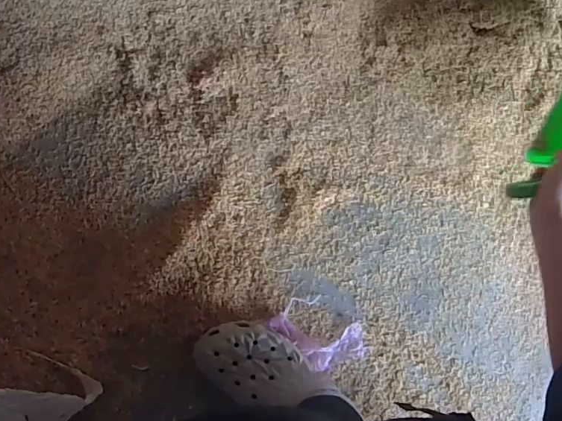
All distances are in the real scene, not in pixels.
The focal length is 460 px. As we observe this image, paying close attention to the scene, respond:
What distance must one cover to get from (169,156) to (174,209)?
0.08m

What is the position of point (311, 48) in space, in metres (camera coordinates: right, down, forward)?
(0.049, -0.277, 0.751)

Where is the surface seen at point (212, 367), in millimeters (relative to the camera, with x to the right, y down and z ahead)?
(-97, 219, 602)

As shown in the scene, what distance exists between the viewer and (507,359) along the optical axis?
752 mm

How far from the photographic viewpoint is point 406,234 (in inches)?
29.87

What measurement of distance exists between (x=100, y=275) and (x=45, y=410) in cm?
22.4

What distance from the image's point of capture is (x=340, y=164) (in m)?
0.75

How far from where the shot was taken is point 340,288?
714 mm

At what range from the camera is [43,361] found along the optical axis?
51.6cm

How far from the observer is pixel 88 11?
65.9cm

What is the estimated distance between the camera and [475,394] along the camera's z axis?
0.73 meters

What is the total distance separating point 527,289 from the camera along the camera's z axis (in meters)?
0.80

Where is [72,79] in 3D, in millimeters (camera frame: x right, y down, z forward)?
(-343, -199, 666)

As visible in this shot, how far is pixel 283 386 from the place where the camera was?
1.949 ft
